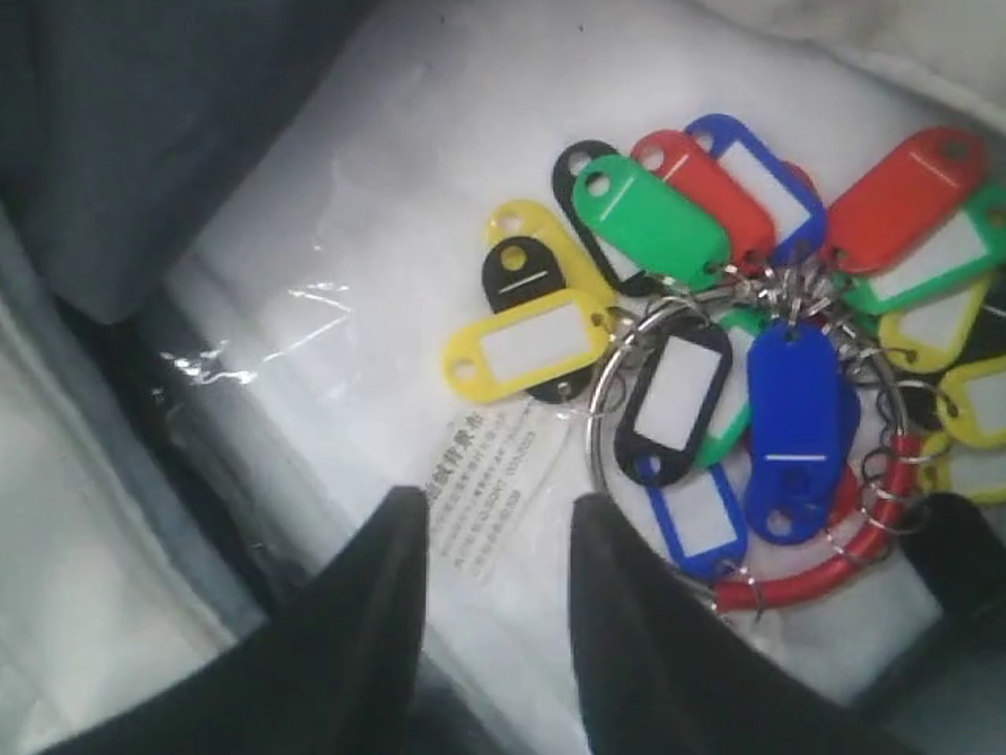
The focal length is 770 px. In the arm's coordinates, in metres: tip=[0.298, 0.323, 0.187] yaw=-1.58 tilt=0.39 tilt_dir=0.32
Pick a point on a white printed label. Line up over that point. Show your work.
White printed label: pixel (497, 456)
Going straight down, the gripper lands at: (538, 465)
Error right in the picture ≈ -0.012 m
Error up in the picture ≈ 0.003 m
Picture right, in the arm's axes = (cos(yaw), sin(yaw)) = (cos(-1.58), sin(-1.58)) = (-0.009, -1.000)
Picture up, in the arm's axes = (-sin(yaw), cos(yaw)) = (1.000, -0.009)
Move = error right * picture right + error up * picture up = -0.012 * (-0.009, -1.000) + 0.003 * (1.000, -0.009) = (0.003, 0.012) m
Target = tip + move = (0.298, 0.323) + (0.003, 0.012) = (0.301, 0.335) m
Length of the move = sqrt(0.003^2 + 0.012^2) = 0.012 m
Already lined up (within 0.02 m)? 0.012 < 0.02, so yes
